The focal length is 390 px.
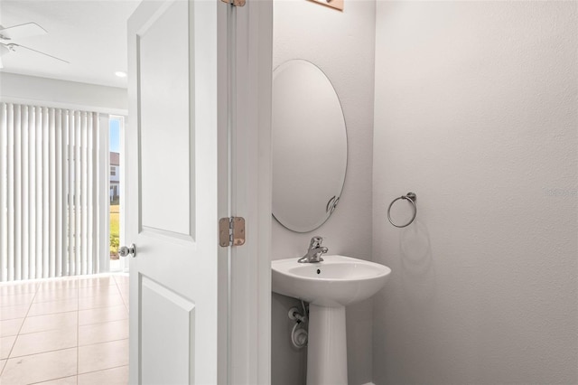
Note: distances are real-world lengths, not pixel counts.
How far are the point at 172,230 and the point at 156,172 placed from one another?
0.88ft

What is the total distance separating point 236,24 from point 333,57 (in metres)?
1.09

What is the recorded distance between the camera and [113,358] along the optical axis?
2721 millimetres

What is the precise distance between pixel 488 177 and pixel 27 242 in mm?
5396

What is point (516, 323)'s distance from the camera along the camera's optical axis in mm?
1562

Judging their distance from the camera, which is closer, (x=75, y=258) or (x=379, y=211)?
(x=379, y=211)

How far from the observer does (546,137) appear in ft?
4.80

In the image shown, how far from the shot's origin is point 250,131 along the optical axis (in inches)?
45.2

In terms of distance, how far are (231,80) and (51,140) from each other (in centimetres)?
498

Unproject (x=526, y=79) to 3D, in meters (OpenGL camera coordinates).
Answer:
(0.94, 0.45, -1.52)

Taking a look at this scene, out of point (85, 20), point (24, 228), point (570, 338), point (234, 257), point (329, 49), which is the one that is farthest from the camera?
point (24, 228)

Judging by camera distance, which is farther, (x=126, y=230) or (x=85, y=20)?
(x=126, y=230)

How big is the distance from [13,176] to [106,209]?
115 centimetres

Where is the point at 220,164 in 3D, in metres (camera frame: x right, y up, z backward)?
(-0.19, 0.08, -1.10)

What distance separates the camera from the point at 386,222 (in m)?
2.16

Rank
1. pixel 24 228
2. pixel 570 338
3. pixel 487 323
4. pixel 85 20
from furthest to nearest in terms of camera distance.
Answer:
pixel 24 228
pixel 85 20
pixel 487 323
pixel 570 338

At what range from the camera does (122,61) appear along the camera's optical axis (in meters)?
4.21

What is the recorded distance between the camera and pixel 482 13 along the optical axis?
1.68 m

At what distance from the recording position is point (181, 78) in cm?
130

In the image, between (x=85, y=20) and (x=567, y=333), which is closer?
(x=567, y=333)

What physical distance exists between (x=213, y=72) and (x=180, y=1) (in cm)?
42

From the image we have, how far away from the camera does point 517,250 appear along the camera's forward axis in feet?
5.11

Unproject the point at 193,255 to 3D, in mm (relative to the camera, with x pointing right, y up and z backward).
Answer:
(-302, -199, -1223)
